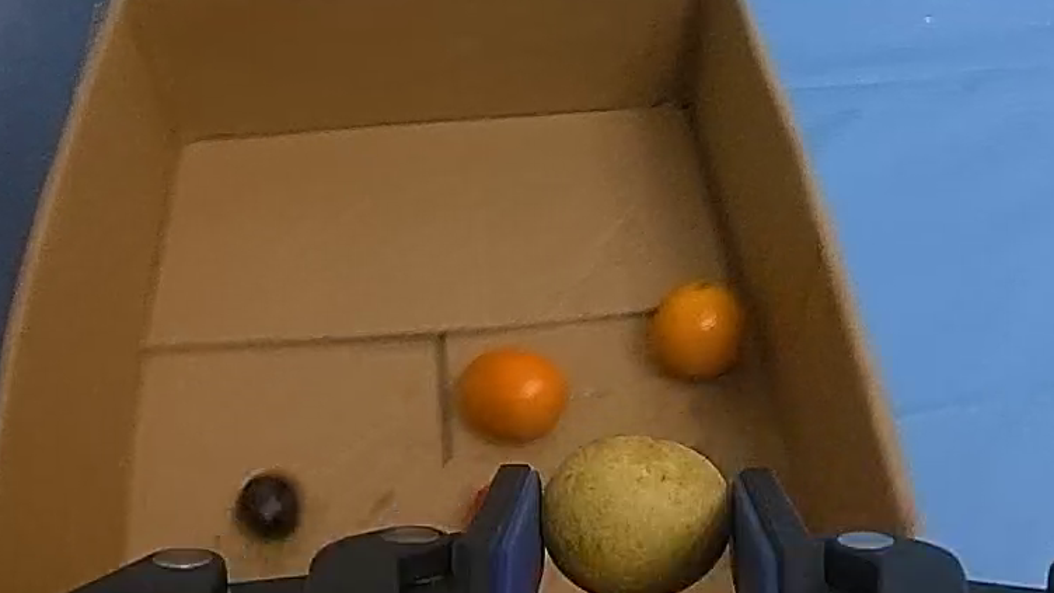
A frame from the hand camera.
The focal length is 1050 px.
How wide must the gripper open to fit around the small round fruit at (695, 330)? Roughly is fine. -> 4 centimeters
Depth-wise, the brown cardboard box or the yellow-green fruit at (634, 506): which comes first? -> the yellow-green fruit
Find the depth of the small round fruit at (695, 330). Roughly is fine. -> 41 centimeters
